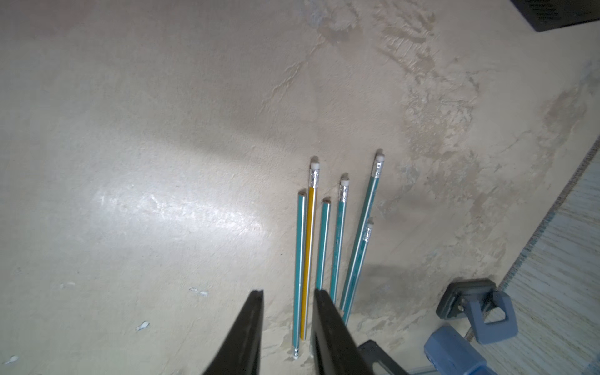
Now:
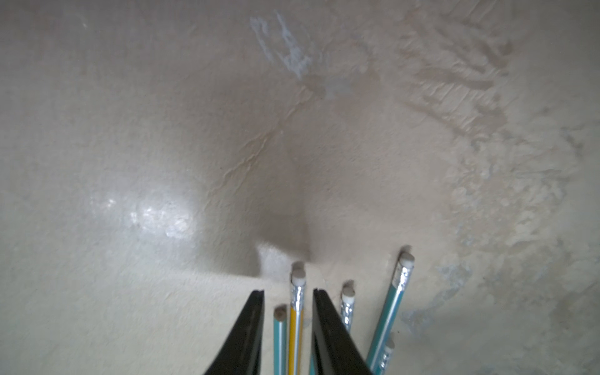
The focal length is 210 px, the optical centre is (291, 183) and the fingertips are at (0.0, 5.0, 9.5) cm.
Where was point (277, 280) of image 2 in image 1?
[301, 169]
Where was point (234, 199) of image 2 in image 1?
[278, 107]
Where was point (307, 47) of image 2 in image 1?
[323, 9]
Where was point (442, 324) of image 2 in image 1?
[403, 212]
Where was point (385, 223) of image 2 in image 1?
[367, 131]
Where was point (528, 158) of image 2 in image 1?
[448, 91]
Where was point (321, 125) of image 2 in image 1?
[330, 59]
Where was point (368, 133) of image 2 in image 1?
[356, 67]
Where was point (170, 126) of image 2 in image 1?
[244, 54]
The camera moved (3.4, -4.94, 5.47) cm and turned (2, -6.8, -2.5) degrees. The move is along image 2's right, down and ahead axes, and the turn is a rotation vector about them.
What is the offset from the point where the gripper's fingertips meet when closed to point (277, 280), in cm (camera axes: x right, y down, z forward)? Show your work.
In image 1: (301, 169)
Lens distortion: small
Without the rotation = (301, 169) rotated by (-2, 6.8, 2.5) degrees = (327, 177)
Parallax in y = 177 - 280 = -103 px
Pixels from centre = 177 - 183 = -6 px
Depth = (focal length * move down - pixels from centre * move ahead) / parallax = (210 * (-4.94) - (-6) * 5.47) / (-103) = (-1037.4 - (-32.82)) / (-103) = -1004.58 / (-103) = 9.8 cm
Right of the camera ≈ -0.7 cm
Down from the camera ≈ 4.2 cm
From the fingertips = (right, down, depth) - fingertips = (-0.7, 4.2, 9.8) - (0.0, 5.0, 9.5) = (-0.7, -0.8, 0.3) cm
Would closing now pinch that exact spot? maybe
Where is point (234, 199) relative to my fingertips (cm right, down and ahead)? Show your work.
In image 1: (278, 107)
Lens distortion: small, but non-square pixels can throw off triangulation
Depth ≈ 8.8 cm
Right of the camera = (x - centre x) * depth / focal length = (234 - 291) * 8.8 / 210 = -2.4 cm
Down from the camera = (y - centre y) * depth / focal length = (199 - 183) * 8.8 / 210 = 0.7 cm
From the fingertips = (right, down, depth) - fingertips = (-2.4, 0.7, 8.8) - (0.0, 5.0, 9.5) = (-2.4, -4.3, -0.7) cm
Would closing now pinch that exact spot? no
